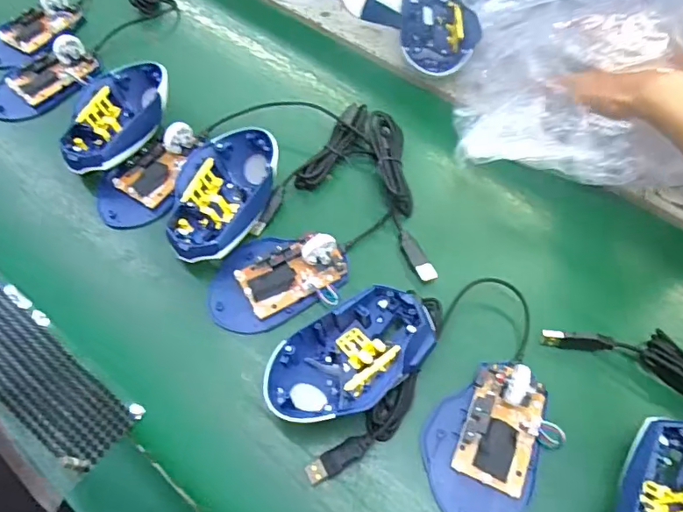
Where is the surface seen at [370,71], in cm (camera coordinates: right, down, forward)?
(2.9, -18.7, 51.4)

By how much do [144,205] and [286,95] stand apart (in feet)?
0.590

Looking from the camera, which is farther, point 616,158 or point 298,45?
point 298,45

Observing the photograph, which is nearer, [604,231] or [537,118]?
[537,118]

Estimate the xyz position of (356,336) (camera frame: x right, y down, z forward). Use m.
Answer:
(0.011, 0.057, 0.362)

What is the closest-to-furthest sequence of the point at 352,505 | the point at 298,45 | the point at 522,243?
the point at 352,505, the point at 522,243, the point at 298,45

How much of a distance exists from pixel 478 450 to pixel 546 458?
0.045m

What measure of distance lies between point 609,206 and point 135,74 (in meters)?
0.453

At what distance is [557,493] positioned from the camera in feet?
1.048

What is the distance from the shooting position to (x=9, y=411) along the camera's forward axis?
34.3 cm

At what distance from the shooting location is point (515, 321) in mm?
373

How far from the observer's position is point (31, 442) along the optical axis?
0.337 meters

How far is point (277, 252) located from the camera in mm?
394

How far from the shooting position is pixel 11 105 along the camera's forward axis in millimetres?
485

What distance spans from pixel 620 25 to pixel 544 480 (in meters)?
0.329

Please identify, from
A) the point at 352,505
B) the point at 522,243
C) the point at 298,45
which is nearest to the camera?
the point at 352,505

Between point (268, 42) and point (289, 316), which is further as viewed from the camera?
point (268, 42)

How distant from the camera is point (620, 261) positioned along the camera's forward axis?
442 mm

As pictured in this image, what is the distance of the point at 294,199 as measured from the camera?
434mm

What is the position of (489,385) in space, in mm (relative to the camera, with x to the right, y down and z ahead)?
(103, 90, 350)

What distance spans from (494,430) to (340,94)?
13.27 inches

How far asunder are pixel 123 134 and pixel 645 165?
1.443ft

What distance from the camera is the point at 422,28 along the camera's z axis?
518mm
